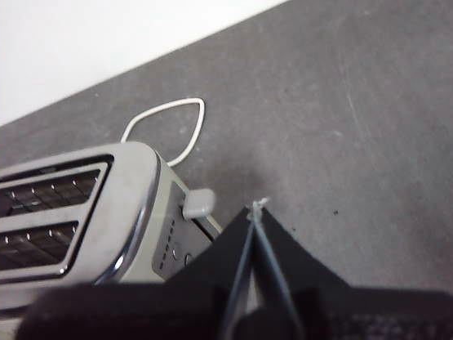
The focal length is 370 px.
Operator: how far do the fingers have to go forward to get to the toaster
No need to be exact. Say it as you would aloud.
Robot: One hundred thirty-nine millimetres
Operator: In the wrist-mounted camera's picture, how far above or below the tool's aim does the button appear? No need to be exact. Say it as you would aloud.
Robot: One hundred twenty-five millimetres down
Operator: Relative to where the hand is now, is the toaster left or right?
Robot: Left
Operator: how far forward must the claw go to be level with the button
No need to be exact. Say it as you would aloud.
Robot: One hundred thirty-six millimetres
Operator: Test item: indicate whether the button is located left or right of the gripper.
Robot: Left
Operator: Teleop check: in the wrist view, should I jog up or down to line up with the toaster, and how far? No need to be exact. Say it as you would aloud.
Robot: Ninety-two millimetres down
